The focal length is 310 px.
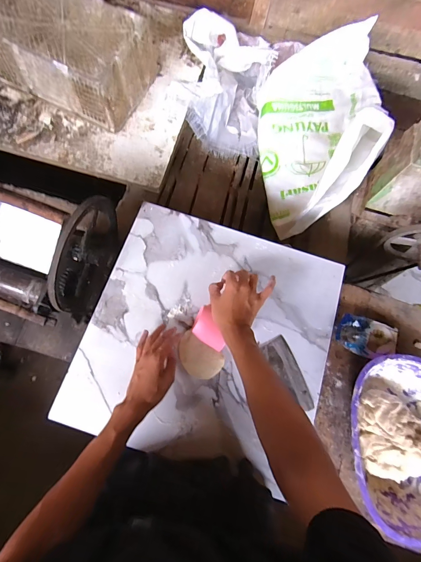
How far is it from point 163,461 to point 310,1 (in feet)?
5.156

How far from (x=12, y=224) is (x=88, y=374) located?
1.377ft

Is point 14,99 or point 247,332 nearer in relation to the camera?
point 247,332

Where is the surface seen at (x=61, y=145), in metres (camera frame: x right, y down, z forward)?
(-0.487, -0.442, 0.998)

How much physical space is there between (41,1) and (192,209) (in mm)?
806

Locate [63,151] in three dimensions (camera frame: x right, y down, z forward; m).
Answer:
(-0.480, -0.420, 0.994)

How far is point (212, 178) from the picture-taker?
1.210 m

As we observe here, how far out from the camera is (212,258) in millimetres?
694

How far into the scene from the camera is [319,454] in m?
0.353

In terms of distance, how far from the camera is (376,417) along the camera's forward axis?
1.913 ft

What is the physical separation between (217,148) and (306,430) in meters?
1.110

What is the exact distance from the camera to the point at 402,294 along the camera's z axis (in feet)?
5.397

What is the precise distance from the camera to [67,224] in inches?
22.28

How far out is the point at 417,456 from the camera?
0.542 m

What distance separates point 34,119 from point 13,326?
2.268 feet

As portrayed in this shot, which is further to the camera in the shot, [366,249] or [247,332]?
[366,249]

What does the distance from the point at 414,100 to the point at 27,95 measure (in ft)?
4.922

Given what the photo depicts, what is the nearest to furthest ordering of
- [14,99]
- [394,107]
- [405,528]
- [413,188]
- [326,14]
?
[405,528], [413,188], [14,99], [326,14], [394,107]

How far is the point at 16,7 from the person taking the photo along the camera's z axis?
965mm

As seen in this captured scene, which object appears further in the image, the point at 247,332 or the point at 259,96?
the point at 259,96

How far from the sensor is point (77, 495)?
0.399m

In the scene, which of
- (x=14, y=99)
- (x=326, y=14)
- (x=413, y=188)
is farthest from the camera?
(x=326, y=14)

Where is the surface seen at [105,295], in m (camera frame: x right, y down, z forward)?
(-0.225, 0.031, 0.655)
